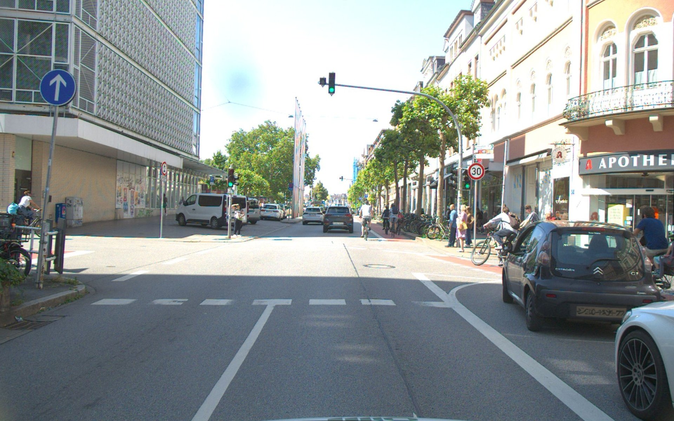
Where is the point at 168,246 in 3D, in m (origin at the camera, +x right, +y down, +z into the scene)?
(-6.27, 1.35, 20.43)

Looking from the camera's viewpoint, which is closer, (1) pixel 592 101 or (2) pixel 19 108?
(1) pixel 592 101

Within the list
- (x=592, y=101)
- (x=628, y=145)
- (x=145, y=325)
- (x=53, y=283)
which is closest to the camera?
(x=145, y=325)

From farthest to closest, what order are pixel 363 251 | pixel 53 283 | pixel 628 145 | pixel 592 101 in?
1. pixel 592 101
2. pixel 628 145
3. pixel 363 251
4. pixel 53 283

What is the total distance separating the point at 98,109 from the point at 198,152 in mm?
22642

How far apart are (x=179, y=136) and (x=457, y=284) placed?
124 ft

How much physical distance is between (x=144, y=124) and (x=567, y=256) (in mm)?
34783

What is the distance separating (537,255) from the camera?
7503 mm

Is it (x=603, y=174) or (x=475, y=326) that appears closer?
(x=475, y=326)

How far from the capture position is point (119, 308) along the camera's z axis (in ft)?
28.0

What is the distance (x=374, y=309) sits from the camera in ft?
28.3

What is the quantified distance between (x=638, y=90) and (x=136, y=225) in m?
25.7

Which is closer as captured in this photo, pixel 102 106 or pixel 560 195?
pixel 560 195

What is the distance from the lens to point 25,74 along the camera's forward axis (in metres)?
27.1

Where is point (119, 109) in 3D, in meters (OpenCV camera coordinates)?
(-13.00, -5.41, 33.04)

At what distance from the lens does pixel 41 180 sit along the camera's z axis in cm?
2651

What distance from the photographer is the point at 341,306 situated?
8.82m

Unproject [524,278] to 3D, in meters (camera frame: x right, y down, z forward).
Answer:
(2.66, 1.00, 8.29)

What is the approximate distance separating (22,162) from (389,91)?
16.8 meters

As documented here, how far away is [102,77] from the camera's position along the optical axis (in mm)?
30581

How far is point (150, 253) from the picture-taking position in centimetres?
1724

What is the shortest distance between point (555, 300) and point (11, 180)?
2372 centimetres

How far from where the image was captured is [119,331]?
278 inches
